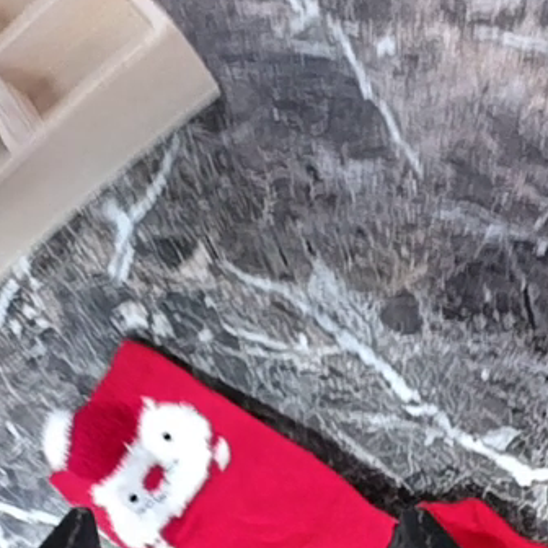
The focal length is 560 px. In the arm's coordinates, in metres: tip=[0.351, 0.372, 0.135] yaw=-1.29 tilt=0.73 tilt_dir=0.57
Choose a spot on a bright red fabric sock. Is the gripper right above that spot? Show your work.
Bright red fabric sock: at (209, 494)
Spot straight below the gripper: (334, 426)
Error right in the picture ≈ -0.048 m
Error up in the picture ≈ -0.028 m
Picture right, in the arm's axes = (cos(yaw), sin(yaw)) = (cos(-1.29), sin(-1.29)) = (0.277, -0.961)
Picture up, in the arm's axes = (-sin(yaw), cos(yaw)) = (0.961, 0.277)
Move = error right · picture right + error up · picture up = -0.048 · (0.277, -0.961) + (-0.028) · (0.961, 0.277) = (-0.040, 0.038) m
Goal = tip + move = (0.351, 0.372) + (-0.040, 0.038) = (0.311, 0.410) m
Distance to move = √((-0.040)² + 0.038²) = 0.055 m
Lined up (within 0.02 m)? 0.055 ≥ 0.02, so no
